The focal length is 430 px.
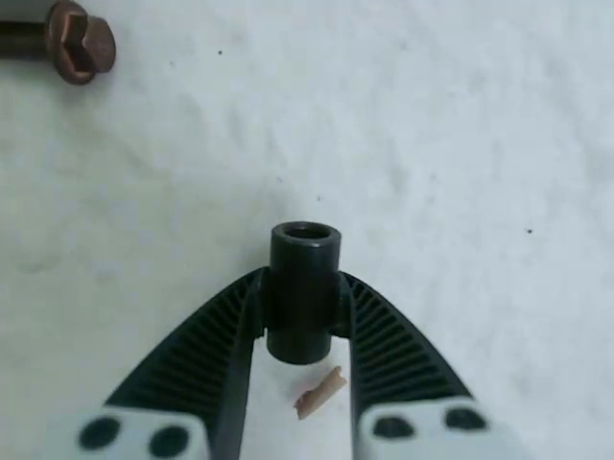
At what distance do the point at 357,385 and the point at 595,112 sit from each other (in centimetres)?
11.1

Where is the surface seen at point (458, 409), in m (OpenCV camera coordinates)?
(0.025, 0.033, 0.079)

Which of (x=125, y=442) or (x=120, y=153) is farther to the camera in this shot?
(x=120, y=153)

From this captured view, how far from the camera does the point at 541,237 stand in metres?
0.137

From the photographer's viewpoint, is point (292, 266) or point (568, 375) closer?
point (292, 266)

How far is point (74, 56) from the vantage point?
0.371 ft

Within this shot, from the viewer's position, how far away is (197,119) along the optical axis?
132mm

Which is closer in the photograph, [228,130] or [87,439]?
[87,439]

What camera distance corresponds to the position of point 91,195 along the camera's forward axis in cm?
13.5

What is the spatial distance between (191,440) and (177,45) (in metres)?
0.108

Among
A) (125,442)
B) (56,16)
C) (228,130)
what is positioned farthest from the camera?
(228,130)

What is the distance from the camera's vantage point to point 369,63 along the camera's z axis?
5.11 inches

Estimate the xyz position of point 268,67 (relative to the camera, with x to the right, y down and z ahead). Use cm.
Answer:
(-1.5, -4.9, 13.0)

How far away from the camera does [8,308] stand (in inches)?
5.53

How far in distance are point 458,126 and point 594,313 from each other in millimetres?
76

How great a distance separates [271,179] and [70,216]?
0.064 metres

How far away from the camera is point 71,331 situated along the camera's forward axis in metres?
0.142

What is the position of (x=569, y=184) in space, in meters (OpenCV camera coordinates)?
(0.078, -0.014, 0.135)

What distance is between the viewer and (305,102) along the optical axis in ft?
0.431

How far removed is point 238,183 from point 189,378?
64 mm

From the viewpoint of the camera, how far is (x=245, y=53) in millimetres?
129

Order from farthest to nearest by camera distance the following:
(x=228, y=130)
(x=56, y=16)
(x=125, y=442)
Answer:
(x=228, y=130) → (x=56, y=16) → (x=125, y=442)

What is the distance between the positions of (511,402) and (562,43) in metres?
0.115
